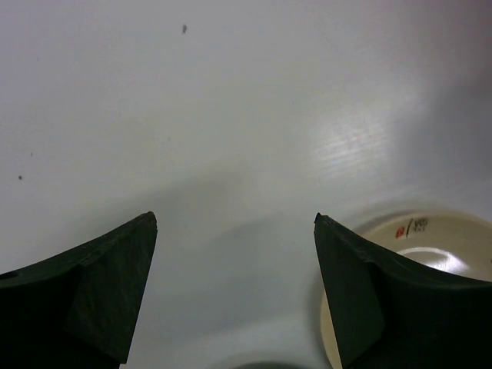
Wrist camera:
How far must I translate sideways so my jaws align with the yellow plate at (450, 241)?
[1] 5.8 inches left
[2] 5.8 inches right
2
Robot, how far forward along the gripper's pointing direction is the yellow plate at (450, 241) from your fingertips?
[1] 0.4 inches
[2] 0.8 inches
2
